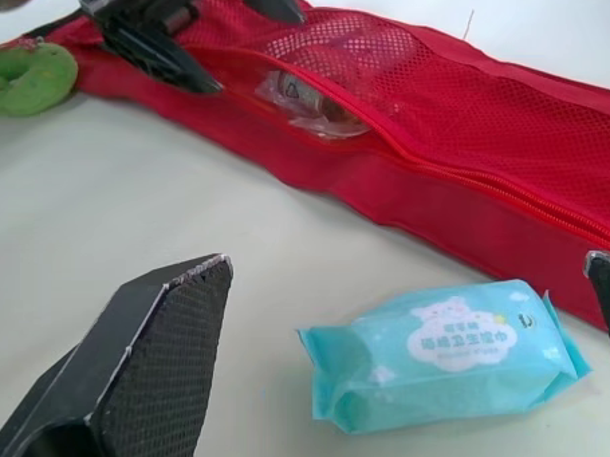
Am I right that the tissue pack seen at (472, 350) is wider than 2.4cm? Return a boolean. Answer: True
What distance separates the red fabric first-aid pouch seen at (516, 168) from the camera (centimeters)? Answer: I'd say 26.9cm.
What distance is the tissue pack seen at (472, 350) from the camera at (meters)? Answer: That's 0.192m.
